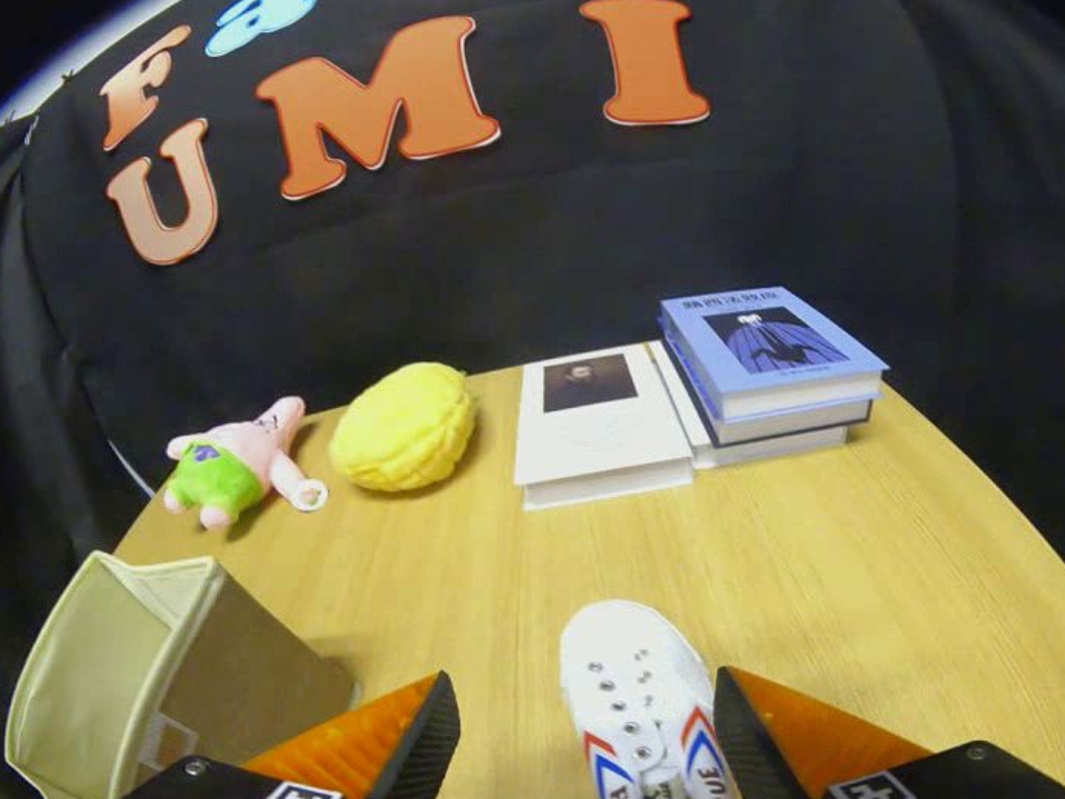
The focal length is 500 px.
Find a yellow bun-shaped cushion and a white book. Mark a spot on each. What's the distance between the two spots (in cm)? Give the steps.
Yellow bun-shaped cushion: at (402, 434), depth ≈ 46.0 cm
White book: at (600, 439), depth ≈ 46.5 cm
Offset across the image ≈ 18.9 cm
Depth offset = 46.5 - 46.0 = 0.5 cm
Distance = √(offset across the image² + depth offset²) = √(18.9² + 0.5²) = 18.9 cm
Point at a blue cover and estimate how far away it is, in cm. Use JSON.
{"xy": [757, 339], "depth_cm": 44.7}
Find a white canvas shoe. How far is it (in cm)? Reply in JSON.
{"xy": [634, 670], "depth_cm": 25.6}
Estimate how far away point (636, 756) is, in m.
0.210
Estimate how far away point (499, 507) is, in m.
0.468
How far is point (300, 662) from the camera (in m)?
0.271
